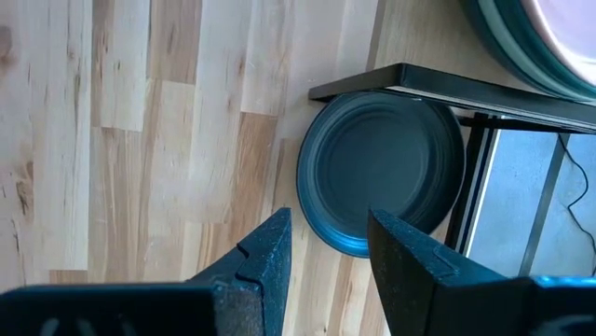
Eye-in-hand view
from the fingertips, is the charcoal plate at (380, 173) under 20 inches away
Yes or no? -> Yes
